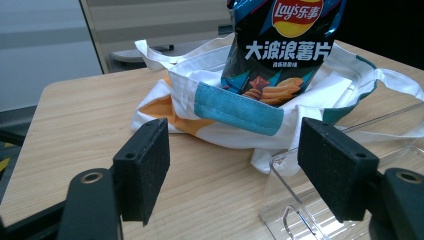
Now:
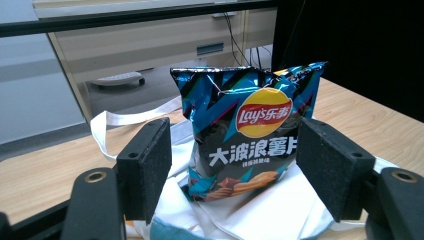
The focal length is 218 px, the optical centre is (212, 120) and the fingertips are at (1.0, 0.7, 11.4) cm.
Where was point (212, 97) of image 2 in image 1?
out of view
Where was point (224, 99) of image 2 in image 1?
out of view
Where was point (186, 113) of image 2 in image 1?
[230, 3]
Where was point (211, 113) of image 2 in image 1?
[252, 2]
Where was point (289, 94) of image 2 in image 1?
out of view
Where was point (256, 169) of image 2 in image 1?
[284, 73]
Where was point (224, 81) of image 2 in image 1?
out of view
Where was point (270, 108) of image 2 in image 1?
[303, 5]
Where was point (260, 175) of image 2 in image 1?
[287, 81]
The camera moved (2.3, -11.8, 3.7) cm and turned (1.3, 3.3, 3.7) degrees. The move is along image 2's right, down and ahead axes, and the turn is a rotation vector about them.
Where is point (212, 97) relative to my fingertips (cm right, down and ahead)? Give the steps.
Match in image 1: out of view, so can't triangulate
Estimated depth ≈ 19.8 cm
Right of the camera = (x - centre x) · depth / focal length = (212 - 212) · 19.8 / 218 = 0.0 cm
Down from the camera = (y - centre y) · depth / focal length = (97 - 120) · 19.8 / 218 = -2.1 cm
Offset = (right, down, depth) - fingertips = (0.0, -2.1, 19.8) - (1.0, 0.7, 11.4) = (-1.0, -2.8, 8.4) cm
If I closed now, would that point be between the fingertips? no
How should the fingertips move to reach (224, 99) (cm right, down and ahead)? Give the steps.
Match in image 1: out of view, so can't triangulate
Estimated depth ≈ 19.8 cm
Right of the camera = (x - centre x) · depth / focal length = (224 - 212) · 19.8 / 218 = 1.1 cm
Down from the camera = (y - centre y) · depth / focal length = (99 - 120) · 19.8 / 218 = -1.9 cm
Offset = (right, down, depth) - fingertips = (1.1, -1.9, 19.8) - (1.0, 0.7, 11.4) = (0.1, -2.6, 8.4) cm
If I closed now, would that point be between the fingertips? no
